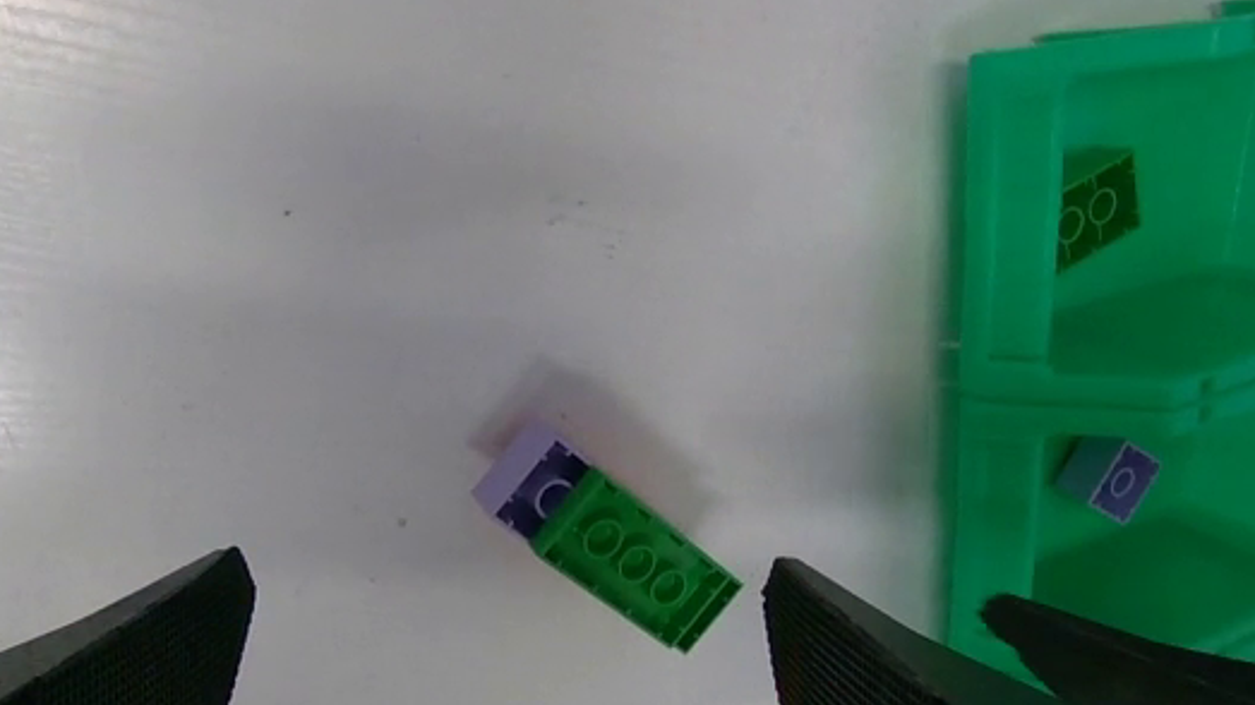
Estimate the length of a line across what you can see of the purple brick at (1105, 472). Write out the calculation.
Real size ≈ 3.8 cm
Endpoints: (1067, 451), (1145, 494)
Apparent size = √((1145 − 1067)² + (494 − 451)²) = 89 px
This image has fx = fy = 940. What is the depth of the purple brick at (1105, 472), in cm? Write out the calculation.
Distance from the camera = focal length × real size / apparent size = 940 × 3.8 / 89 = 40.1 cm
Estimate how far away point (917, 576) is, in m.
0.41
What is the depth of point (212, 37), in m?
0.25
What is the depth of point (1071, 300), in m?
0.38
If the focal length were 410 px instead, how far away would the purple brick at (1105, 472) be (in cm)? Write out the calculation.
Distance from the camera = focal length × real size / apparent size = 410 × 3.8 / 89 = 17.5 cm
